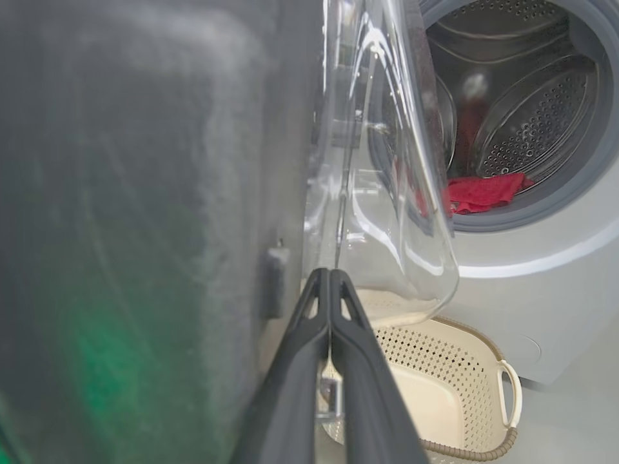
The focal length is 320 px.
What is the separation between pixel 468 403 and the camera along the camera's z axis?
0.520m

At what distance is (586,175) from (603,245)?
4.08 inches

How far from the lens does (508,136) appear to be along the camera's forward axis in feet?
2.256

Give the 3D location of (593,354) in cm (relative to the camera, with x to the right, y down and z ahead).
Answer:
(66.6, 28.7, 65.7)

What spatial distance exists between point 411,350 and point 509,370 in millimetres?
178

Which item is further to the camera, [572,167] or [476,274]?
[476,274]

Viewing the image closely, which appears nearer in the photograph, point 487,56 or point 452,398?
point 452,398

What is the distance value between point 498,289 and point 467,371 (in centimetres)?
16.8

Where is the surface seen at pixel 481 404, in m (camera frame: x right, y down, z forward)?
(0.281, 0.282, 0.475)

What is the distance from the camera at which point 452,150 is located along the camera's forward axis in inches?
28.88

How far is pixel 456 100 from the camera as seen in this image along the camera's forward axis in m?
0.692

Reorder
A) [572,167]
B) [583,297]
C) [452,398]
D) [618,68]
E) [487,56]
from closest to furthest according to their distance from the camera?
1. [618,68]
2. [572,167]
3. [583,297]
4. [452,398]
5. [487,56]

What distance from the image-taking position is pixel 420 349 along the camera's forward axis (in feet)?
1.880

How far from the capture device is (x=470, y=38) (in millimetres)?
621

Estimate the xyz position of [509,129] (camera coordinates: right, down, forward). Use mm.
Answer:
(449, -231, 680)

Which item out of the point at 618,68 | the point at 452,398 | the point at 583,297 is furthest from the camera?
the point at 452,398

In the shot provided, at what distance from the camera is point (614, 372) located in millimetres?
621

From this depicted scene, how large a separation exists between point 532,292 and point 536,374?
0.693 ft

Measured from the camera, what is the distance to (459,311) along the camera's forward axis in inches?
21.23

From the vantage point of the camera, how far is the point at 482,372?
50.0cm

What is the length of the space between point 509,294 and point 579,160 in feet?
0.735

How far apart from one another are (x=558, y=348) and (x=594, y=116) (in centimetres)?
38.7

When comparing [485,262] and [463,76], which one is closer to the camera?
[485,262]
